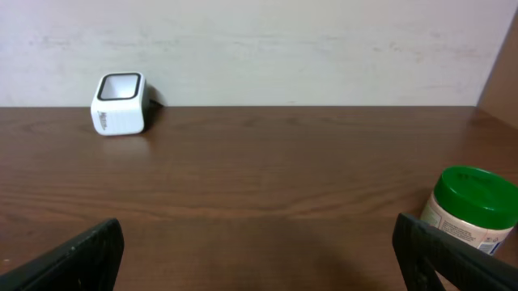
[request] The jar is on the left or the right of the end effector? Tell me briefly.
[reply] Should be right.
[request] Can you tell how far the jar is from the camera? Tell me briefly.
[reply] 22.5 cm from the camera.
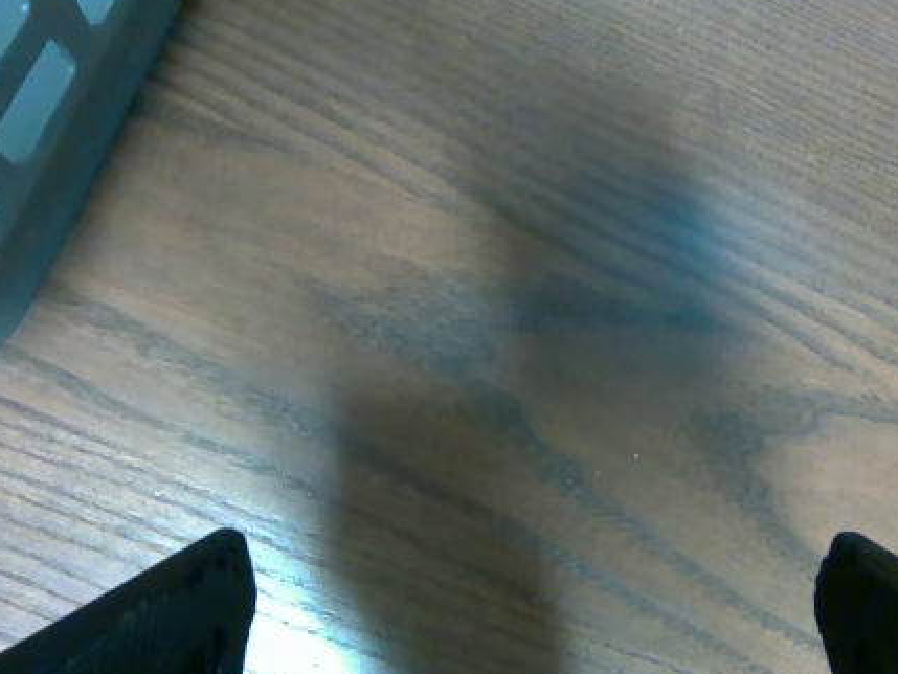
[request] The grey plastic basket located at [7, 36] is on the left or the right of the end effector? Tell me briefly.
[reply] Should be left.
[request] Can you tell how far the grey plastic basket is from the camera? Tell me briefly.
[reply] 13.1 cm from the camera.
